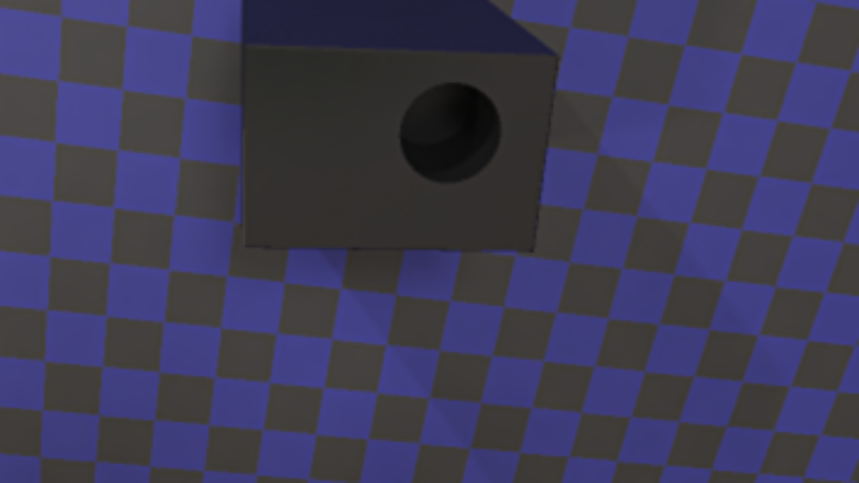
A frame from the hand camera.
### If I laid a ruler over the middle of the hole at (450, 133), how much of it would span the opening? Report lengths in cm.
2.1

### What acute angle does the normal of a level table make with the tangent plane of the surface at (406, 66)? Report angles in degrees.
89

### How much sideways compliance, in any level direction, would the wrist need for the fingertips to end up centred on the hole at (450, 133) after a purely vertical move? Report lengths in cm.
2.6

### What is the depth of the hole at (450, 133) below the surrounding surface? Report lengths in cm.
3.0

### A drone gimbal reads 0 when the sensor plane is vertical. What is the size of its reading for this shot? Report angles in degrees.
67

